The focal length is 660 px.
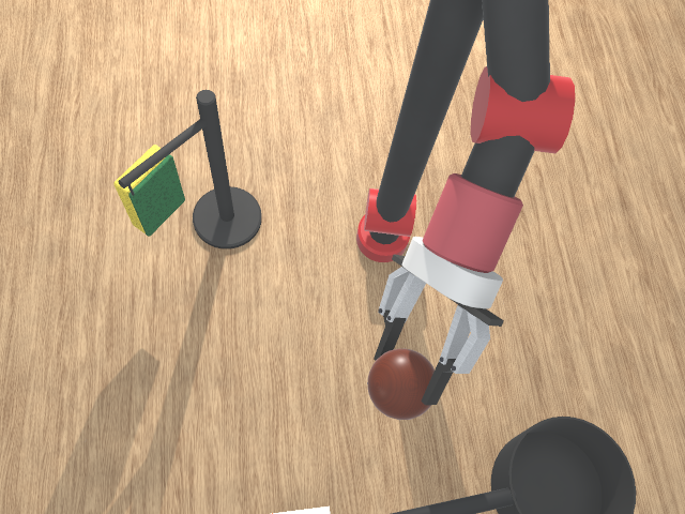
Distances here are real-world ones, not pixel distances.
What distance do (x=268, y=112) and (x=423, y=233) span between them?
13.81 inches

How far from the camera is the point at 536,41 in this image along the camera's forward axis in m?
0.502

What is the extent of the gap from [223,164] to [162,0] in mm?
525

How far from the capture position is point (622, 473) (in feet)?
2.925

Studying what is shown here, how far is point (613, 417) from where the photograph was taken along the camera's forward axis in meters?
0.998

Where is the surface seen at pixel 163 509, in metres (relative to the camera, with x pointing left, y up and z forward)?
(0.242, -0.340, 0.901)

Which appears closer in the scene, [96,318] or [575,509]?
[575,509]

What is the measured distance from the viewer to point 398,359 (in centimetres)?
61.0

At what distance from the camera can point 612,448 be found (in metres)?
0.895

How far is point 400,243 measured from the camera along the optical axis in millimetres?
1052

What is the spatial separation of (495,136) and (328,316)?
54.1 cm

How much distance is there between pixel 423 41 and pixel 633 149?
74.5 cm

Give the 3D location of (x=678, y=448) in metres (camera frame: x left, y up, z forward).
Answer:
(-0.503, -0.286, 0.985)

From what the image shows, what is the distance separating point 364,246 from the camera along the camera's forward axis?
1051 mm

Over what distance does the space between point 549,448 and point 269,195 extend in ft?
1.935

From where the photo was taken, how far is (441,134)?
3.893 ft

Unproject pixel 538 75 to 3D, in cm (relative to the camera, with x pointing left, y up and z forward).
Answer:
(-15.5, 14.3, 52.0)

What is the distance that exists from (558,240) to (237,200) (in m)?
0.541

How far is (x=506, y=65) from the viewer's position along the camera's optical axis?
20.29 inches
